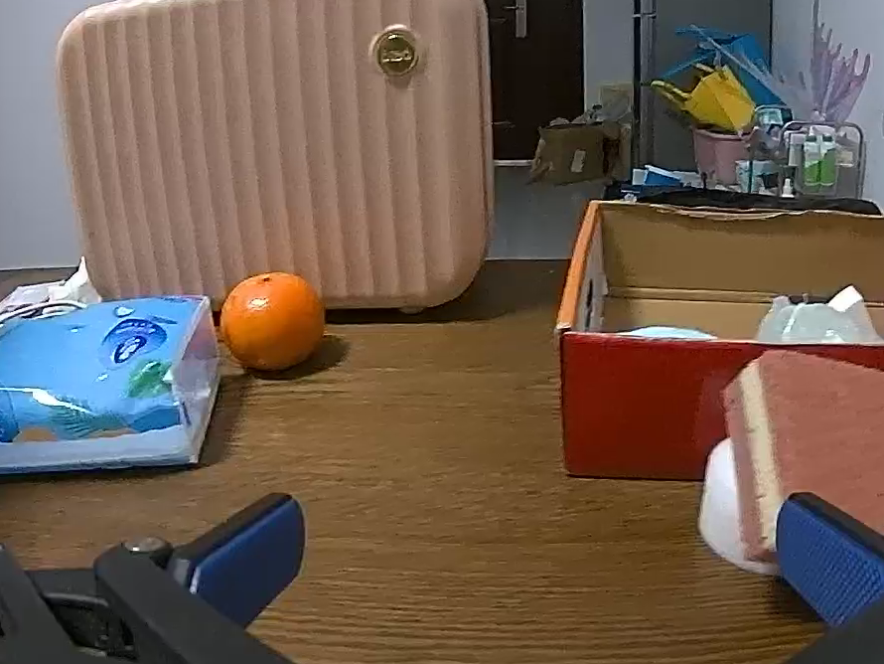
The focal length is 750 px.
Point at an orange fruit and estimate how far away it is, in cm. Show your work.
Location: (273, 318)
Edges: (272, 273), (272, 370)
Size in pixels = 370 - 273 = 97 px
Real size: about 5.7 cm
Distance = focal length * real size / size in pixels = 750 * 5.7 / 97 = 44.1 cm
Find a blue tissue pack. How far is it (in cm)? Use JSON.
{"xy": [107, 386], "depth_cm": 30.6}
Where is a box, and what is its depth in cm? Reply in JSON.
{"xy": [643, 404], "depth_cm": 30.4}
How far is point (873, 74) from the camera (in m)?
1.80
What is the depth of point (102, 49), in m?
0.41
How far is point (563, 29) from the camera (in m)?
4.42
